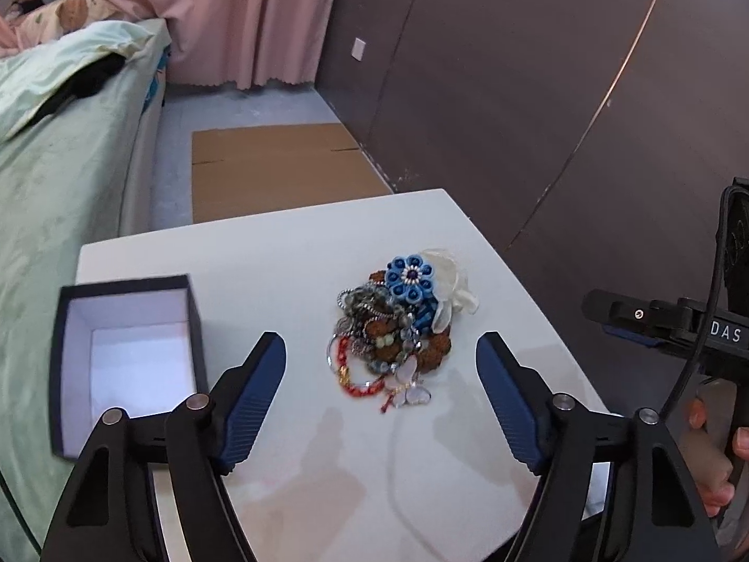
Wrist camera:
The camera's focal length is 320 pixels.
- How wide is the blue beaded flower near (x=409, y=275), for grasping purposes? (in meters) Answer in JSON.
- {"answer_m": 0.038}
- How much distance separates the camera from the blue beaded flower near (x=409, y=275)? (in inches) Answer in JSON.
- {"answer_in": 9.9}
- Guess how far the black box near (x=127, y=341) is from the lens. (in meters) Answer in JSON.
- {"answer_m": 0.182}
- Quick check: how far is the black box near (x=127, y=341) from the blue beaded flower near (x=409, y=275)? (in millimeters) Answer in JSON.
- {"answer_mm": 230}
